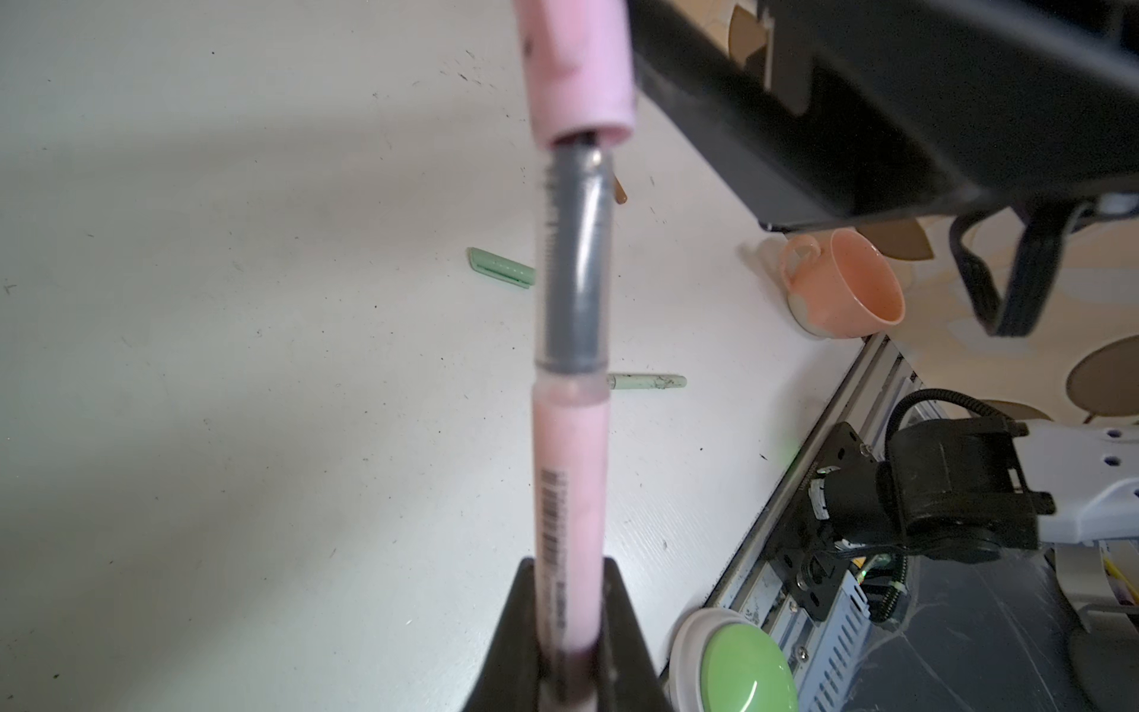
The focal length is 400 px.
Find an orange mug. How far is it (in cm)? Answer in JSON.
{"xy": [844, 290], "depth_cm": 42.0}
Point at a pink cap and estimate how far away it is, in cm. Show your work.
Location: (575, 33)
Opposite edges: (525, 76), (631, 67)
Size in pixels = √((631 - 525)² + (76 - 67)²) = 106 px
Real size ≈ 1.3 cm
Distance = focal length × real size / size in pixels = 400 × 1.3 / 106 = 4.9 cm
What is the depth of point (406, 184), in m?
0.327
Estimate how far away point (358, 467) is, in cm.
24.1
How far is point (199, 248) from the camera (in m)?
0.248
